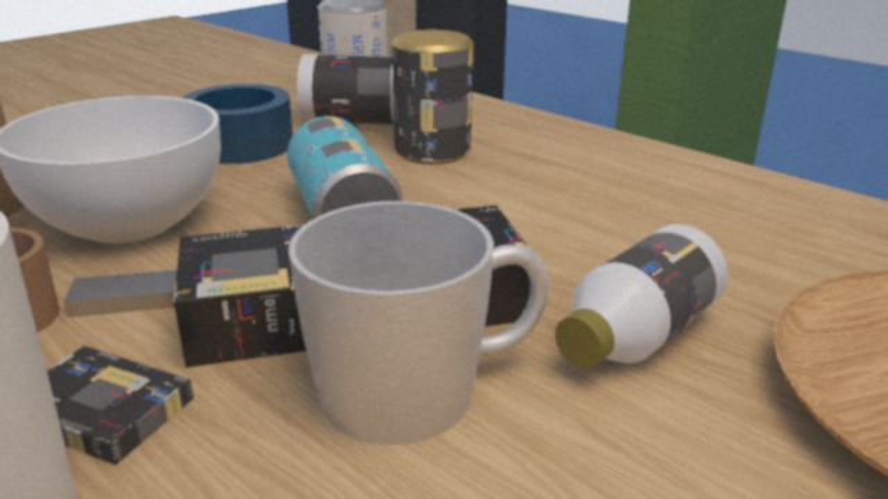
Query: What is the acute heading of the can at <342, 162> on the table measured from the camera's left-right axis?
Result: 70 degrees
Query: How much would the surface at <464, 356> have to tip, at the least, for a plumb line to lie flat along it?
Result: 6 degrees
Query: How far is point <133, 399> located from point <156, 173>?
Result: 19 cm
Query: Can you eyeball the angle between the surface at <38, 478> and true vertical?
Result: 1 degree
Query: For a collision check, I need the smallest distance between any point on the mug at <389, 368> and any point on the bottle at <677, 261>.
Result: 1 cm
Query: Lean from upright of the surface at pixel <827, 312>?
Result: 59 degrees
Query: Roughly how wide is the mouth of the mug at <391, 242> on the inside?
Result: 9 cm
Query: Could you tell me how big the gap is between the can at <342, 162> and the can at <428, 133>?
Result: 7 cm
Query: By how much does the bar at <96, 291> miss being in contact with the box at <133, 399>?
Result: 6 cm
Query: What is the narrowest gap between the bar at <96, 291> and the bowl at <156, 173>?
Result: 4 cm
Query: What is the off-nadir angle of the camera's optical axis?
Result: 63 degrees
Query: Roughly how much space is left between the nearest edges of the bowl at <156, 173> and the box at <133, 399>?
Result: 12 cm
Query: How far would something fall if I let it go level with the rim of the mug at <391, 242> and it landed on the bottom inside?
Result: 9 cm
